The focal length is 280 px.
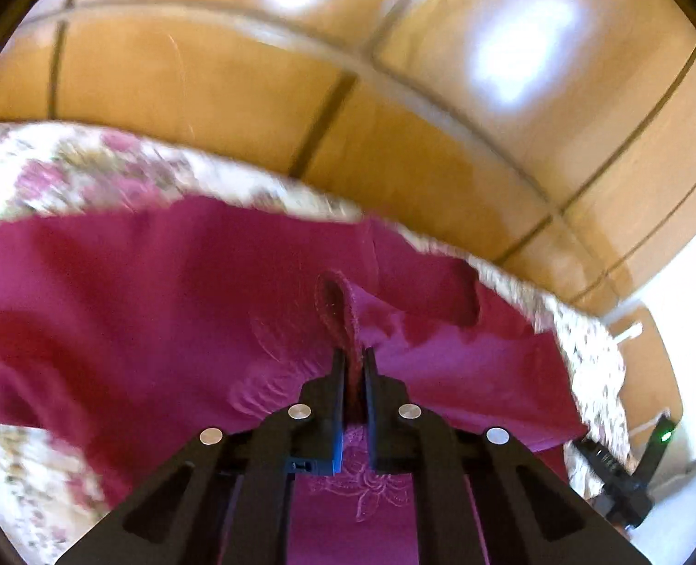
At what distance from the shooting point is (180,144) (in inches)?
10.51

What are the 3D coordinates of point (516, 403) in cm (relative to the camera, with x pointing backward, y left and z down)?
(-20.7, -15.1, 10.8)

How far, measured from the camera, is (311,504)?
0.412 feet

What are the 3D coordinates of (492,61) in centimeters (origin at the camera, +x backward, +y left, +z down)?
(-20.3, -15.1, -23.5)

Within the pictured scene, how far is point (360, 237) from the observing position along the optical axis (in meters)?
0.274

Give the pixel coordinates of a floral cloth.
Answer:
(78, 173)

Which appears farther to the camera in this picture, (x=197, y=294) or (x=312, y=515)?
(x=197, y=294)

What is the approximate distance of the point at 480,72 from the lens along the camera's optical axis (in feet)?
0.711

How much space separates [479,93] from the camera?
0.778ft

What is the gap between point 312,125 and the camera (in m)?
0.273

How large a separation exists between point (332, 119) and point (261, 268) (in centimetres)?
18.3

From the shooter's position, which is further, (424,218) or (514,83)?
(424,218)

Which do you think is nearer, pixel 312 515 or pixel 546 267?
pixel 312 515

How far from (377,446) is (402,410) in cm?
1.4

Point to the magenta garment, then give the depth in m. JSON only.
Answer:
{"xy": [170, 293], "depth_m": 0.157}

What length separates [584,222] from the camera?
1.253 ft

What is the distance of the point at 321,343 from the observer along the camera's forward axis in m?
0.187

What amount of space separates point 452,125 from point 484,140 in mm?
49

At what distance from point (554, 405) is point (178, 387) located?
32.6 centimetres
